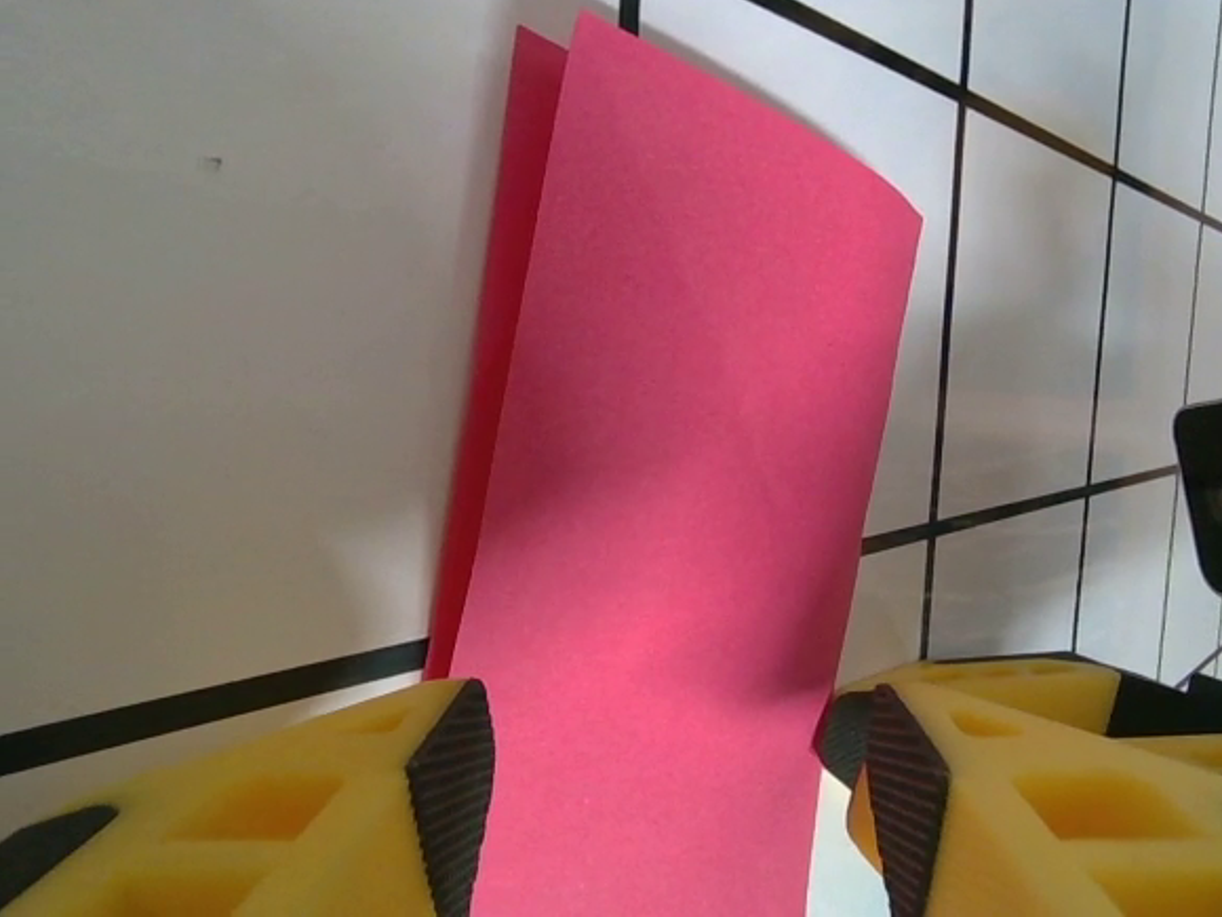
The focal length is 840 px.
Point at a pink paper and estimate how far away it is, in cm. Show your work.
Location: (538, 62)
Opposite edges: (454, 643), (542, 38)
Size in pixels = √((542 − 454)² + (643 − 38)²) = 611 px
Real size ≈ 8.1 cm
Depth = focal length × real size ÷ size in pixels = 840 × 8.1 ÷ 611 = 11.1 cm
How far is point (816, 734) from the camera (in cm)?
16.8
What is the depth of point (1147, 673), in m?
0.330
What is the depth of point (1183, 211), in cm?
30.9
